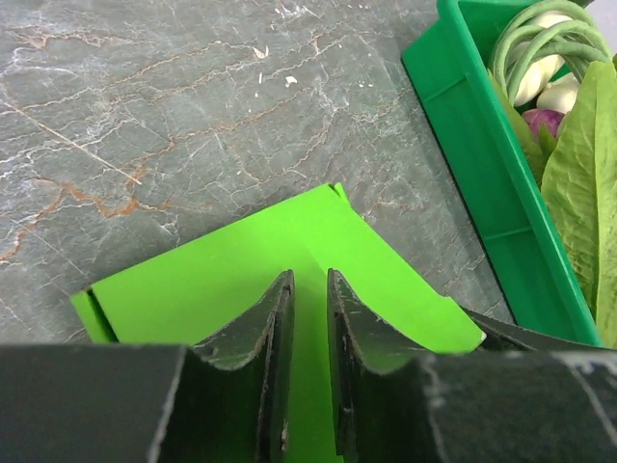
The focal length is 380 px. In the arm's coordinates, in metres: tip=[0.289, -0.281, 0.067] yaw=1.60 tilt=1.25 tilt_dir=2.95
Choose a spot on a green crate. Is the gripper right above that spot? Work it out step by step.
Green crate: pixel (446, 60)
Going straight down, the gripper lands at: (299, 284)
Error right in the picture ≈ 0.132 m
Error up in the picture ≈ 0.184 m
Picture right, in the arm's axes = (cos(yaw), sin(yaw)) = (cos(1.60), sin(1.60)) = (-0.029, 1.000)
Picture up, in the arm's axes = (-sin(yaw), cos(yaw)) = (-1.000, -0.029)
Move = error right × picture right + error up × picture up = 0.132 × (-0.029, 1.000) + 0.184 × (-1.000, -0.029) = (-0.188, 0.127) m
New position = tip + move = (0.289, -0.281) + (-0.188, 0.127) = (0.101, -0.154) m
Length of the move = √((-0.188)² + 0.127²) = 0.227 m
Lined up (within 0.02 m)? 0.227 ≥ 0.02, so no
